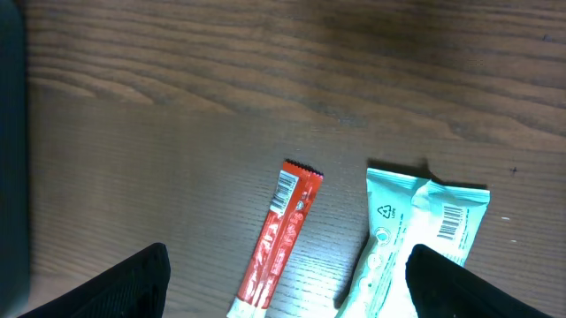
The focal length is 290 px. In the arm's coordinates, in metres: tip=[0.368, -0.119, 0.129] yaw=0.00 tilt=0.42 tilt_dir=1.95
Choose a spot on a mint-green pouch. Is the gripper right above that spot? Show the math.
Mint-green pouch: pixel (427, 213)
Spot straight below the gripper: (311, 190)
Offset right in the picture: about 0.081 m
Offset up in the picture: about -0.009 m
Picture right, in the arm's axes = (cos(yaw), sin(yaw)) = (cos(0.00), sin(0.00)) = (1.000, 0.000)
Picture up, in the arm's axes = (-sin(yaw), cos(yaw)) = (0.000, 1.000)
Move = offset right * picture right + offset up * picture up = 0.081 * (1.000, 0.000) + (-0.009) * (0.000, 1.000) = (0.081, -0.009) m
Goal = tip + move = (0.368, -0.119) + (0.081, -0.009) = (0.449, -0.128) m
Length of the move = sqrt(0.081^2 + (-0.009)^2) = 0.081 m
Lined up (within 0.02 m)? 0.081 >= 0.02, so no
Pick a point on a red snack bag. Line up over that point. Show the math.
Red snack bag: pixel (299, 181)
Spot straight below the gripper: (311, 190)
Offset right in the picture: about -0.009 m
Offset up in the picture: about 0.008 m
Picture right, in the arm's axes = (cos(yaw), sin(yaw)) = (cos(0.00), sin(0.00)) = (1.000, 0.000)
Picture up, in the arm's axes = (-sin(yaw), cos(yaw)) = (0.000, 1.000)
Move = offset right * picture right + offset up * picture up = -0.009 * (1.000, 0.000) + 0.008 * (0.000, 1.000) = (-0.009, 0.008) m
Goal = tip + move = (0.368, -0.119) + (-0.009, 0.008) = (0.359, -0.111) m
Length of the move = sqrt((-0.009)^2 + 0.008^2) = 0.012 m
Lined up before the move (within 0.02 m)? 0.012 < 0.02, so yes
